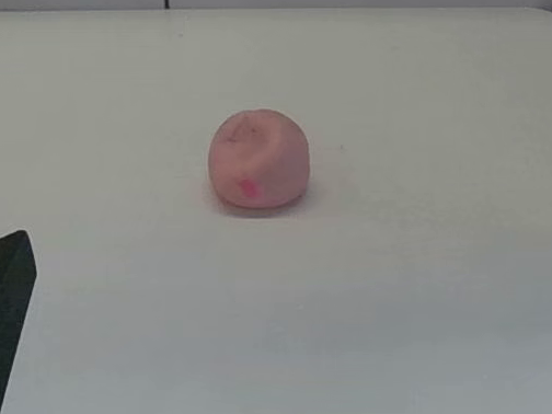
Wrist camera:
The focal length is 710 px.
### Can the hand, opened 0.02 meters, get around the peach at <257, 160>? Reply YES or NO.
NO.

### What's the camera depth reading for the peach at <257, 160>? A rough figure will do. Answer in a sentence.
I'd estimate 0.41 meters.

